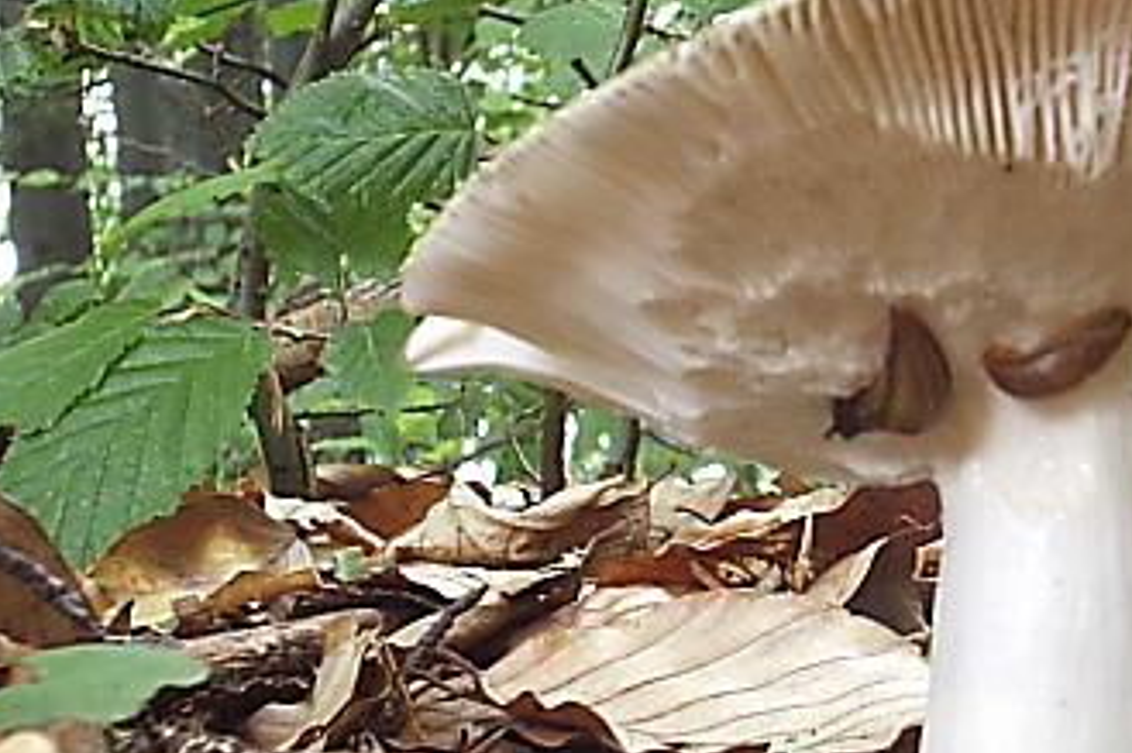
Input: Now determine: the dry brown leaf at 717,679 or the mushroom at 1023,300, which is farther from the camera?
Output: dry brown leaf
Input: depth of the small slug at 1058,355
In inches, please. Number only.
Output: 13.1
